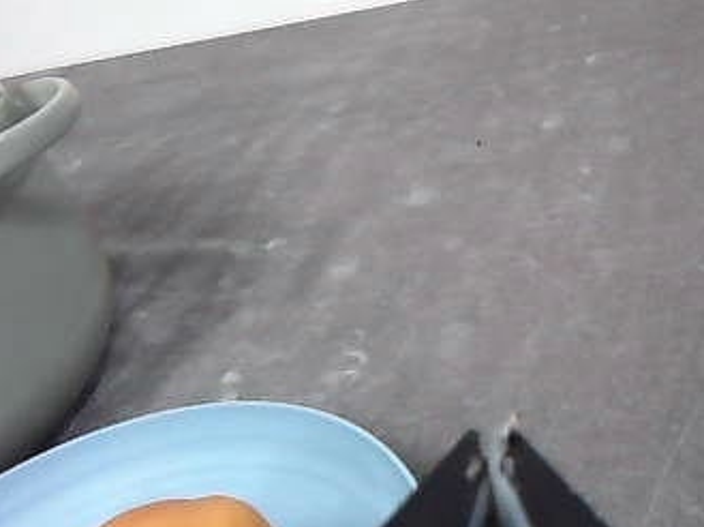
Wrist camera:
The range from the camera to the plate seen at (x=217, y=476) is 33.5 centimeters.
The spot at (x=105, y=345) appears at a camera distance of 41.7 centimeters.
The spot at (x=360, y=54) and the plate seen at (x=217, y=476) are 41.9 centimeters apart.
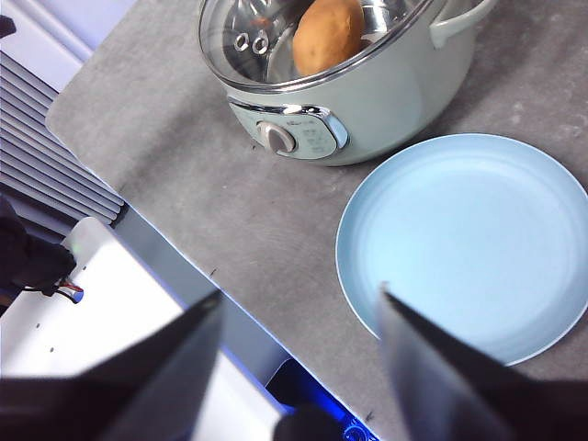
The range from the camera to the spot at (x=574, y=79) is 36.9 centimeters.
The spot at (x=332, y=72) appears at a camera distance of 31.1 centimeters.
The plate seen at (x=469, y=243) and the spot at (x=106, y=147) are 53.2 centimeters apart.
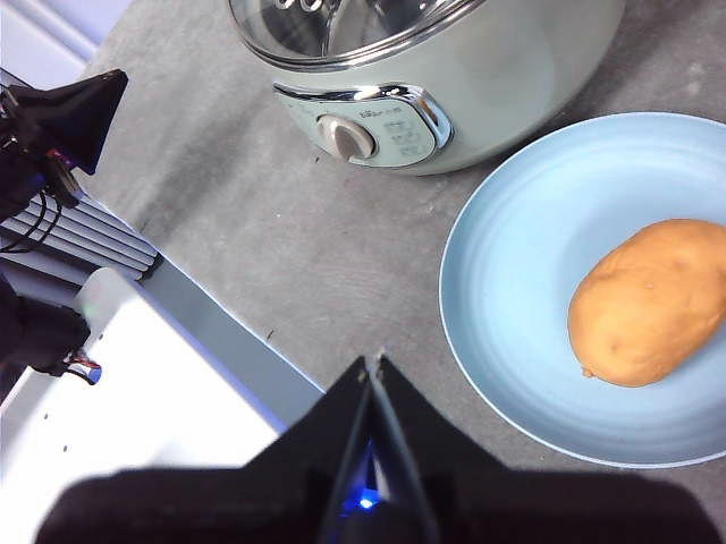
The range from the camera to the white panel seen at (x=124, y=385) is 45.3 centimeters.
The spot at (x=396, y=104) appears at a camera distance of 28.1 centimeters.
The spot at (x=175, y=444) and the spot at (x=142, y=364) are 8.6 centimeters apart.
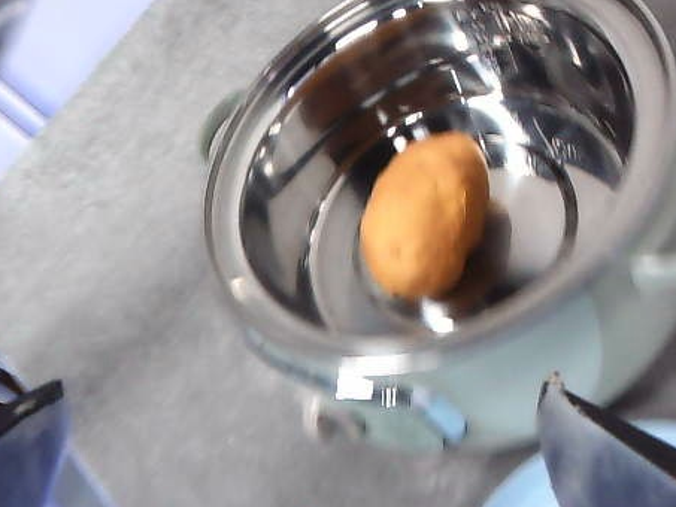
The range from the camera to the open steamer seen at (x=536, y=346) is 27.5 centimeters.
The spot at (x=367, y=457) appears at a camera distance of 40.2 centimeters.
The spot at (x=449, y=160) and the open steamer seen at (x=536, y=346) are 11.7 centimeters apart.
